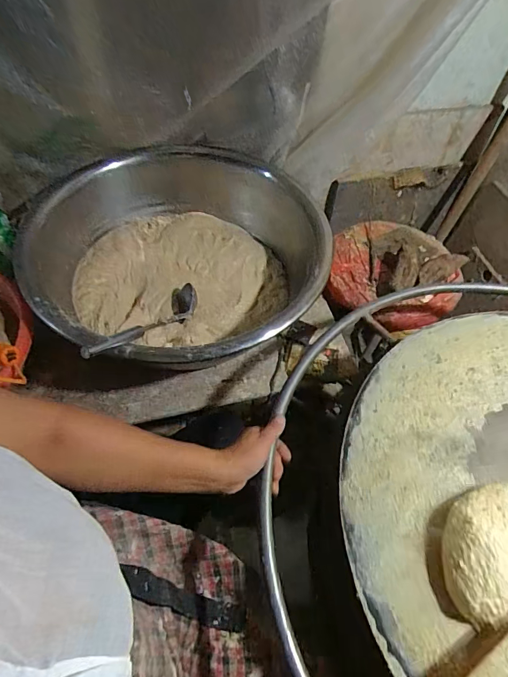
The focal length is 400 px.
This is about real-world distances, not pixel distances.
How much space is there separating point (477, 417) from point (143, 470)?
45.5 centimetres

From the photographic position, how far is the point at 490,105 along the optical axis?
1082 mm

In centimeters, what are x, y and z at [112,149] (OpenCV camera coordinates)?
(-33.5, -44.5, 95.2)

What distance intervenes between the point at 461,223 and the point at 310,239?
62.0 centimetres

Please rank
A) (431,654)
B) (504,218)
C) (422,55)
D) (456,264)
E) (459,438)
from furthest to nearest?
(504,218), (456,264), (422,55), (459,438), (431,654)

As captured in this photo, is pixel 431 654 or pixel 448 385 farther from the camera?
pixel 448 385

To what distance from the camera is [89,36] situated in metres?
0.756

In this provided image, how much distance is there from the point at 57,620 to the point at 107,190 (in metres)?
0.953

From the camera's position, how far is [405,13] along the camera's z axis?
0.820 metres

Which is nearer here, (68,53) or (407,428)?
(407,428)

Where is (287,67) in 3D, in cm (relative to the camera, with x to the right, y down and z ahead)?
(7.8, -61.8, 92.1)

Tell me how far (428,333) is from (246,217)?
573 millimetres

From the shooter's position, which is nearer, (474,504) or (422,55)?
(474,504)

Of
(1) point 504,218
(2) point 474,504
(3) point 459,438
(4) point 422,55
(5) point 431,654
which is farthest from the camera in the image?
(1) point 504,218

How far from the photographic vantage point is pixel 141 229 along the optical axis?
1.004 m

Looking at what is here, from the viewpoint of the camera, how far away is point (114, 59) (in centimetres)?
80.4

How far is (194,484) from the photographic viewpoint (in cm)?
48.4

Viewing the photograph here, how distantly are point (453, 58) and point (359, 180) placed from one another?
1.064ft

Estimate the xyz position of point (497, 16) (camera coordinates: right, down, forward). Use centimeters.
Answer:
(49.9, -66.2, 82.9)

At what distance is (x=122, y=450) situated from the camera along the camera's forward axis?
440 millimetres

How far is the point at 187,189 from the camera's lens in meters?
1.033

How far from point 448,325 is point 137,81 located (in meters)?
0.782

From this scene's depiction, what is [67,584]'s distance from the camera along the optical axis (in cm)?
26.5
